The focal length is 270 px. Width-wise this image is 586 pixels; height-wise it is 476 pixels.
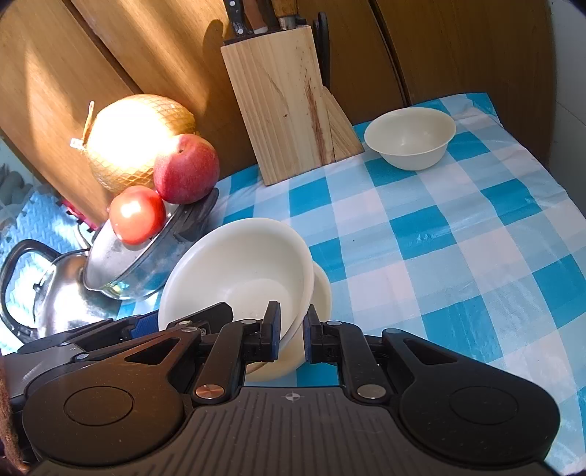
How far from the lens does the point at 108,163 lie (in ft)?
0.916

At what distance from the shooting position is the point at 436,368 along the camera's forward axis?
0.061m

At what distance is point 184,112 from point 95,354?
0.341m

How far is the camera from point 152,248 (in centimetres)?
30.7

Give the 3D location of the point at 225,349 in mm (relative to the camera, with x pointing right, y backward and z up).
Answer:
(-20, -77, -30)

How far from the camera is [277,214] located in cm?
36.4

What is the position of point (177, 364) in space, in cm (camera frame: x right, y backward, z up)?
(-3.2, -6.7, -3.3)

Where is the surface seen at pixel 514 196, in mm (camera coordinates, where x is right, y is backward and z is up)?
(237, -217, 56)

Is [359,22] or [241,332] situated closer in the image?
[241,332]

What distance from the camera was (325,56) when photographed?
0.275 m

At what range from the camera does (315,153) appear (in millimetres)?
374

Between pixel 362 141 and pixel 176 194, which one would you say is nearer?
pixel 176 194

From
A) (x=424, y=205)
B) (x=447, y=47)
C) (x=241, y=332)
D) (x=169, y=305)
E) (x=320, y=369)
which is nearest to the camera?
(x=241, y=332)

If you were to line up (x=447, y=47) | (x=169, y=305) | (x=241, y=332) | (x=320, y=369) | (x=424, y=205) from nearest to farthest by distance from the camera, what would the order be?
1. (x=241, y=332)
2. (x=169, y=305)
3. (x=320, y=369)
4. (x=424, y=205)
5. (x=447, y=47)

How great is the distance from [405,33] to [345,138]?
200mm

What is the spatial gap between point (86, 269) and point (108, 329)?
315 millimetres

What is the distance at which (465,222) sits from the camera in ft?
0.758

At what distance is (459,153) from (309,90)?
0.208 m

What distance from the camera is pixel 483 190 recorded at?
0.240m

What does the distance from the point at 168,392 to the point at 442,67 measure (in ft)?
1.634

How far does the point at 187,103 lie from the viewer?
37.3 cm

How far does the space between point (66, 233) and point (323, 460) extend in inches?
34.90
